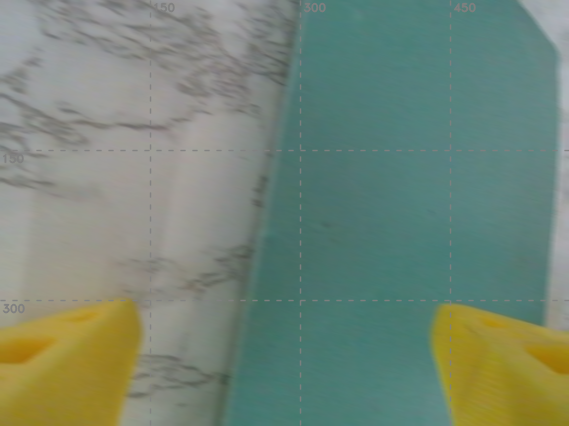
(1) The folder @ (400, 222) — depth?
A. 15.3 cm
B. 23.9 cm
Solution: A.
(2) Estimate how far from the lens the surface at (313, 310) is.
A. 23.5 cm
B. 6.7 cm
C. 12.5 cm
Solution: C.
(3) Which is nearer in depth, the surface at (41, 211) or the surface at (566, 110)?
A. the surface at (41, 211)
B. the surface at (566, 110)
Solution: A.
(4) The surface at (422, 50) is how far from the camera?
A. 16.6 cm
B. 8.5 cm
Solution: A.
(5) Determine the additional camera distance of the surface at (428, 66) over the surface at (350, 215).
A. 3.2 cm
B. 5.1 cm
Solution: A.
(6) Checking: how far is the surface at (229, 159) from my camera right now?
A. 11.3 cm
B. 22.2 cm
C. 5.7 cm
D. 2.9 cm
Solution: A.
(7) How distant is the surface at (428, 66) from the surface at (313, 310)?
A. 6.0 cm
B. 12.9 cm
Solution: B.
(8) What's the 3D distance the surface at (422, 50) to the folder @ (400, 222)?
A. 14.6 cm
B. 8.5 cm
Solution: B.
